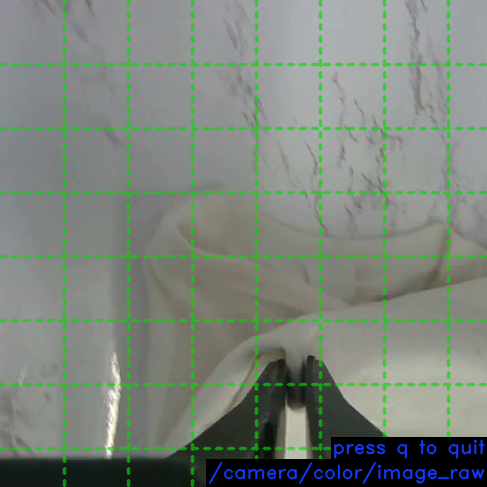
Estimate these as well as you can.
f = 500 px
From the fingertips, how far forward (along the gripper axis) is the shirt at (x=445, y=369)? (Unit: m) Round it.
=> 0.04
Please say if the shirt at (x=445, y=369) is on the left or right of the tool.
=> right
